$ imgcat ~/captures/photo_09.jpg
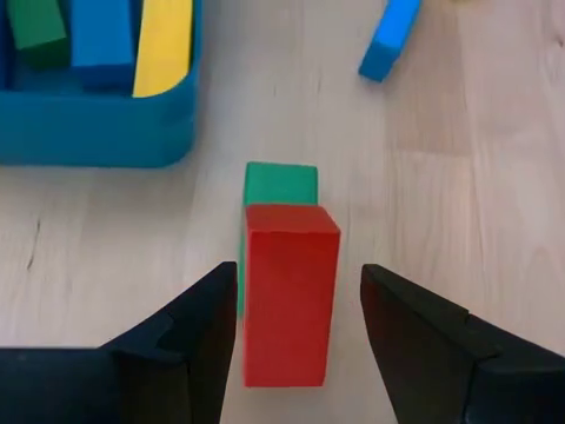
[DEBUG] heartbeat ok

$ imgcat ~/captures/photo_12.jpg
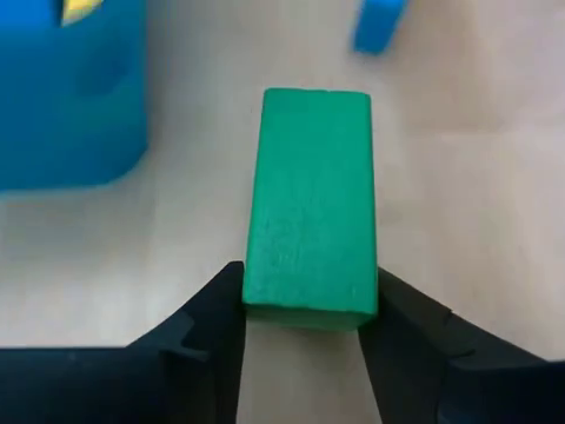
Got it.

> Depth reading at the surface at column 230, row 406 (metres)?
0.080
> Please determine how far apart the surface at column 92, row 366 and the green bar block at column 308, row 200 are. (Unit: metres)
0.060
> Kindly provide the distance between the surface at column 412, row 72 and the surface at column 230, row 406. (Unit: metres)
0.150
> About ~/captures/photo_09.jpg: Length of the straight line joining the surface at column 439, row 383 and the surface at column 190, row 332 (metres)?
0.045
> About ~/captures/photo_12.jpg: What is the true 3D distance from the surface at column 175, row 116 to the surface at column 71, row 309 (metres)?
0.077
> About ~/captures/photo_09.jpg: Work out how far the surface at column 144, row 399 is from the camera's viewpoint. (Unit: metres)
0.044
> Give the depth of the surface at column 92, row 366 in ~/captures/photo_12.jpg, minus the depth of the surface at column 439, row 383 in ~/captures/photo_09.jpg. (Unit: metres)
-0.034
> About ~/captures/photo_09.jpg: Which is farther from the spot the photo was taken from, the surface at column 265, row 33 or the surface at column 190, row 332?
surface at column 265, row 33
